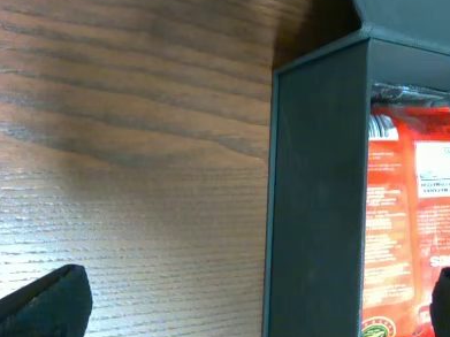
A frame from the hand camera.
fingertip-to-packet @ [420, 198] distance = 144 mm
